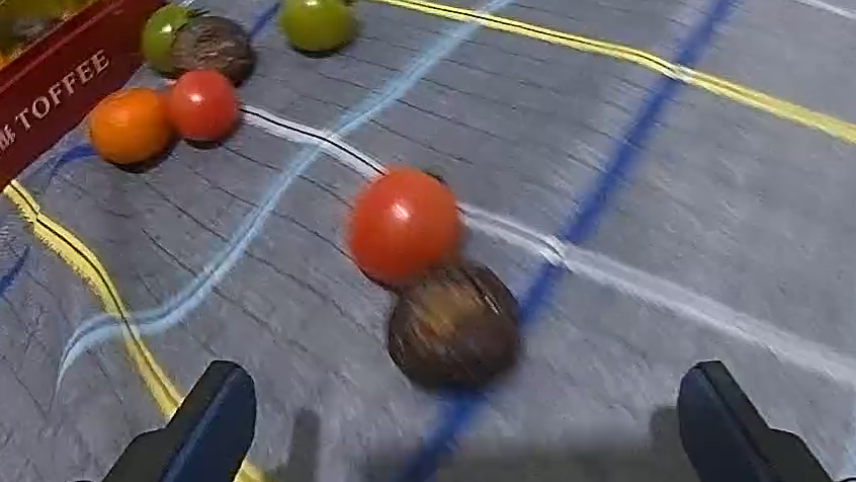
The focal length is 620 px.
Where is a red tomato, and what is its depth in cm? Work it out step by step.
Pixel: (405, 225)
Endpoints: (346, 250), (454, 197)
Apparent size = √((454 − 346)² + (250 − 197)²) = 120 px
Actual size ≈ 3.5 cm
Depth = focal length × actual size / apparent size = 620 × 3.5 / 120 = 18.1 cm
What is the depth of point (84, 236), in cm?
21.0
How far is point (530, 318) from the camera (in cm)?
17.2
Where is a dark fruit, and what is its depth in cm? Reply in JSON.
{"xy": [452, 324], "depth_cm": 15.2}
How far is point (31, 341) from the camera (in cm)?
17.8
